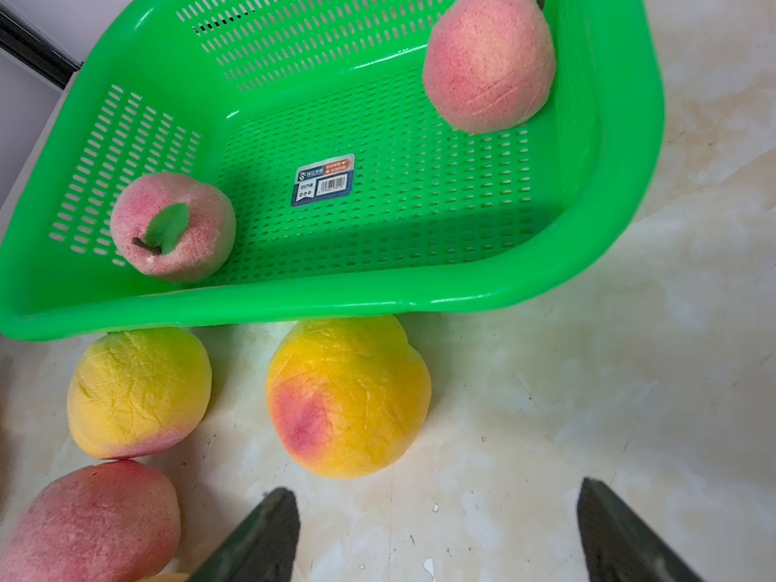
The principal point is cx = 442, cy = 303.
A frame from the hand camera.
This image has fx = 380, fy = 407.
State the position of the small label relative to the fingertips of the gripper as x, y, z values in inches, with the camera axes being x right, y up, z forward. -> -3.5, 5.3, 8.0
